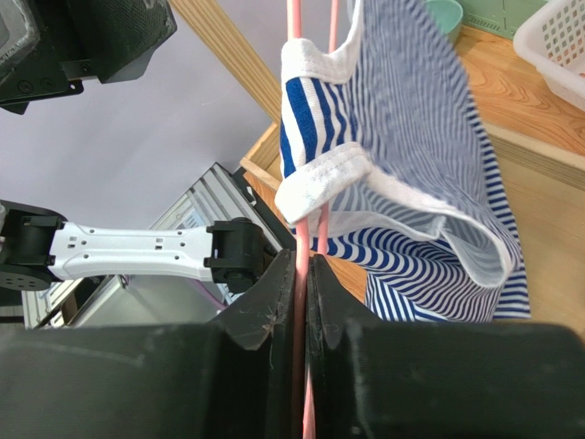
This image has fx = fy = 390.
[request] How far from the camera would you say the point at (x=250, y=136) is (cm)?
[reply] 83.1 cm, roughly.
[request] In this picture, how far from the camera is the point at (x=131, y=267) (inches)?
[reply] 19.6 in.
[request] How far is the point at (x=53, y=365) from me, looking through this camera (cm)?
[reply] 3.3 cm from the camera.
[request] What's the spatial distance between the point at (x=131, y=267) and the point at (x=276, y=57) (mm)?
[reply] ~476 mm
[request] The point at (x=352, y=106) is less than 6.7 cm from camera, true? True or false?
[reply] False.
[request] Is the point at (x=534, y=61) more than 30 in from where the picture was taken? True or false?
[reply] False.
